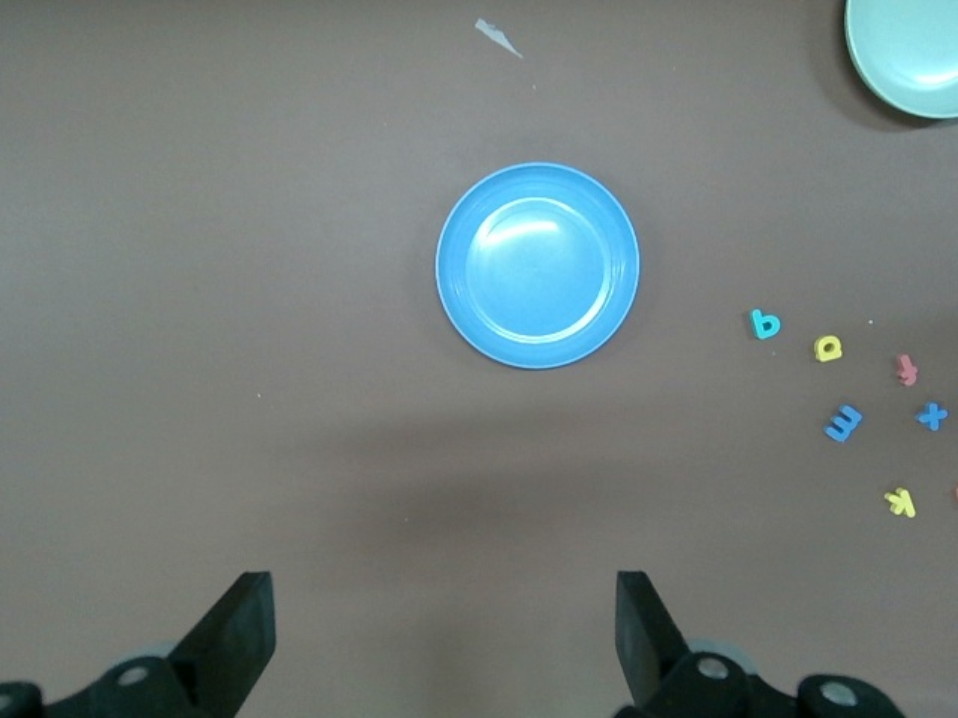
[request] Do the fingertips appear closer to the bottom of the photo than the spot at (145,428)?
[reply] Yes.
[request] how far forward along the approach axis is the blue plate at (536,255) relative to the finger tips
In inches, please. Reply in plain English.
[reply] To be level with the blue plate at (536,255), the gripper must still advance 16.7 in.
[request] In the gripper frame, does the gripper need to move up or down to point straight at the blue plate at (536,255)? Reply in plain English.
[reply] To aim directly at the blue plate at (536,255), the end effector must shift, in its own frame, up.
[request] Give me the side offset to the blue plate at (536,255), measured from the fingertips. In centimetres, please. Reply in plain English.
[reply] The lateral shift required before the jaws line up with the blue plate at (536,255) is 6.2 cm to the right.
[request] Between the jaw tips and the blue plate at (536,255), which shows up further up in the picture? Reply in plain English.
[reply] The blue plate at (536,255) is further up in the picture.
